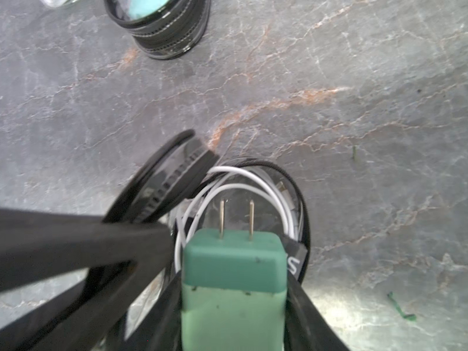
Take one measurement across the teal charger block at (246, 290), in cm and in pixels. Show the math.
Physical size ≈ 3.9 cm
Edges: (181, 289), (287, 291)
Size in the image = √((287 - 181)² + (291 - 289)²) = 106 px
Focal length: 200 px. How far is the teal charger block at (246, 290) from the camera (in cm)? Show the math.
Depth = focal length · physical size / size in the image = 200 · 3.9 / 106 = 7.4 cm
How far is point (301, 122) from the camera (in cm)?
14.2
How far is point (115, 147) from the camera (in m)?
0.179
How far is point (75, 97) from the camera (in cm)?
19.5
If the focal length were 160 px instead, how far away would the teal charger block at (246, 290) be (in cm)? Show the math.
Depth = focal length · physical size / size in the image = 160 · 3.9 / 106 = 5.9 cm
